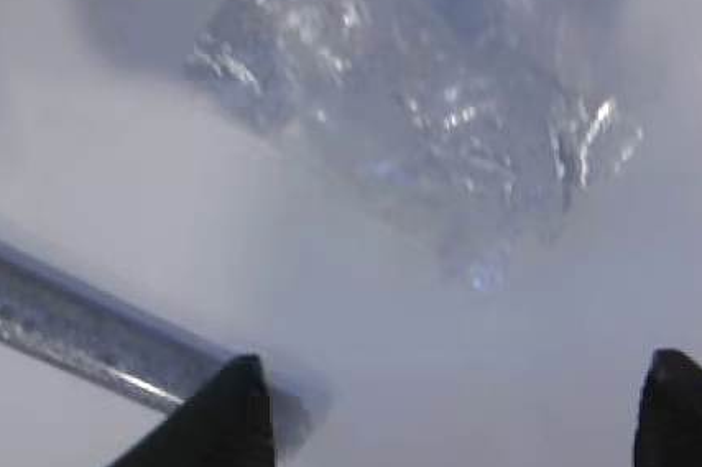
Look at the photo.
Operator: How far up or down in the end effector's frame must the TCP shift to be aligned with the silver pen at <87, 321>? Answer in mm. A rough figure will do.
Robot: 24 millimeters down
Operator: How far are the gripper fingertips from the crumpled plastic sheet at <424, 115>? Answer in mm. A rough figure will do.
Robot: 73 millimeters
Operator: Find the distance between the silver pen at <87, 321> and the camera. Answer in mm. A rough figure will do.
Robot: 180 millimeters
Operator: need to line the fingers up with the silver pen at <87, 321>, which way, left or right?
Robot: Left
